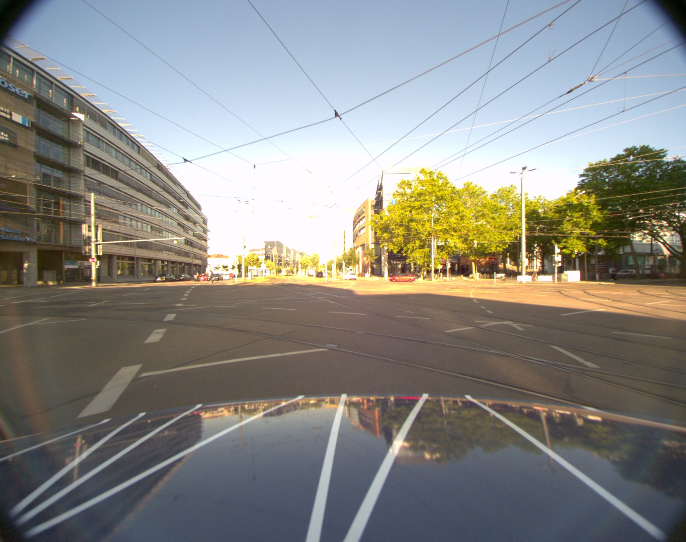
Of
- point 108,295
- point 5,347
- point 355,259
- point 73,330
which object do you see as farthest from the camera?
point 355,259

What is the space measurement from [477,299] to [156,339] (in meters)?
14.6

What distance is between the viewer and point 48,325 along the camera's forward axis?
7.71 metres

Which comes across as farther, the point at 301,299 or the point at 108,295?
the point at 108,295

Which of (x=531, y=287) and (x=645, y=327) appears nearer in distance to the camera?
(x=645, y=327)

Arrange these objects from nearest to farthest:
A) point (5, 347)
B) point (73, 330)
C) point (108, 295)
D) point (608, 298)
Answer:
point (5, 347) → point (73, 330) → point (608, 298) → point (108, 295)

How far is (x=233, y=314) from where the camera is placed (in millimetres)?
9363

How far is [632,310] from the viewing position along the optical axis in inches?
393

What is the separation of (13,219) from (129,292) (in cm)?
1915

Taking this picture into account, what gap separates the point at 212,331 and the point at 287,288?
17.8m

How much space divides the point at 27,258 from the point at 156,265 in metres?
21.7

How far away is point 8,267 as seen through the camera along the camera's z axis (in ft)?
97.8

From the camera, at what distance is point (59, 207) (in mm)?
30145

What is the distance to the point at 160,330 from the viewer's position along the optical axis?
695cm

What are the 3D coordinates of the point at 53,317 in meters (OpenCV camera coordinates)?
(-10.94, 1.65, 9.06)

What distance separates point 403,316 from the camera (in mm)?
9078

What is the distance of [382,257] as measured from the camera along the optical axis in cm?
6858

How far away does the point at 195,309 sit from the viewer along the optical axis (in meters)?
10.9

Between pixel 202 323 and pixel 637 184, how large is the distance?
53.8 m

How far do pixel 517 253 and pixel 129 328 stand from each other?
63085 millimetres

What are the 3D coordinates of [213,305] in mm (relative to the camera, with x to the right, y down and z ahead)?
(-6063, 1453, 11174)

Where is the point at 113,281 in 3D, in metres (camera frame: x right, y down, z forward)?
(-34.68, 1.19, 36.25)
